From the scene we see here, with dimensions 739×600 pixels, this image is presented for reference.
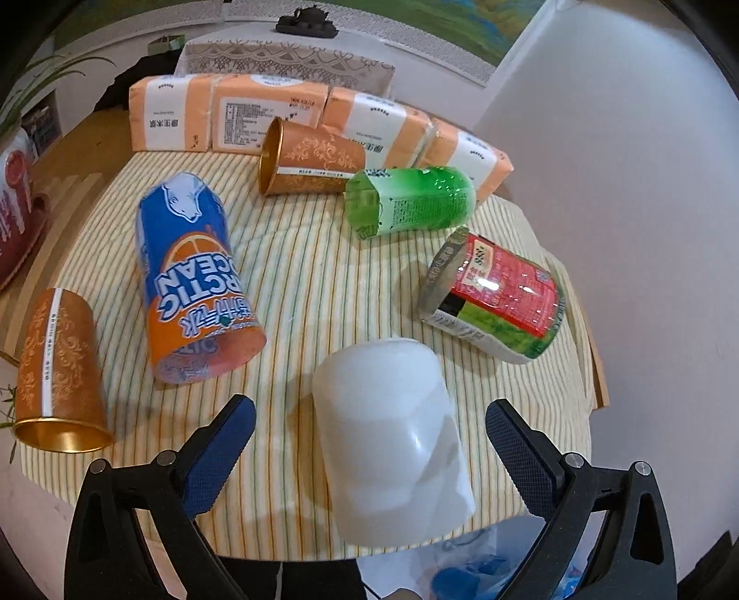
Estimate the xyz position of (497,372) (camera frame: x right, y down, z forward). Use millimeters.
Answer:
(115, 53, 239)

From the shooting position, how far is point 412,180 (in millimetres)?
223

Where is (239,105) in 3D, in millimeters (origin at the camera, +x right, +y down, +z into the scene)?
(-128, -202, 197)

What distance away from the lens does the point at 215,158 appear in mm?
237

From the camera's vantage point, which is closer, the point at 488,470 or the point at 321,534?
the point at 321,534

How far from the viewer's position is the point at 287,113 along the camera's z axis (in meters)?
0.217

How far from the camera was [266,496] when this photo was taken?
0.136 m

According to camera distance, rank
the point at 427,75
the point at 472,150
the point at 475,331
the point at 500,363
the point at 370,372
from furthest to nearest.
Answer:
the point at 427,75, the point at 472,150, the point at 500,363, the point at 475,331, the point at 370,372

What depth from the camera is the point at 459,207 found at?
9.75 inches

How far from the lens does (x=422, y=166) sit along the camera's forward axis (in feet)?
0.939

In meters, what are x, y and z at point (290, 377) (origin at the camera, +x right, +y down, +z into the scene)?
(-0.052, 0.041, 0.176)

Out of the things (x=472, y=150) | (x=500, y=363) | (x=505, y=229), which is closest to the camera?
(x=500, y=363)

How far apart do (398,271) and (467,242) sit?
0.082 meters

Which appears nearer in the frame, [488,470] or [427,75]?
[488,470]

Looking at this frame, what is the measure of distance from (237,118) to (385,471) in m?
0.312

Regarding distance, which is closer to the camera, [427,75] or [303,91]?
[303,91]

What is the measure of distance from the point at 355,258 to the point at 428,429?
16.2 cm

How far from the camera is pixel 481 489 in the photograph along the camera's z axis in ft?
0.597

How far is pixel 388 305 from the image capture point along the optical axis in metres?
0.228

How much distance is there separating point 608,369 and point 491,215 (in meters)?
0.703

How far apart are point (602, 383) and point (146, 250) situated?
56.8cm

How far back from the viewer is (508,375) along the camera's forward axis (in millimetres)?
242

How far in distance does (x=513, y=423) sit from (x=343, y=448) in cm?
7.1
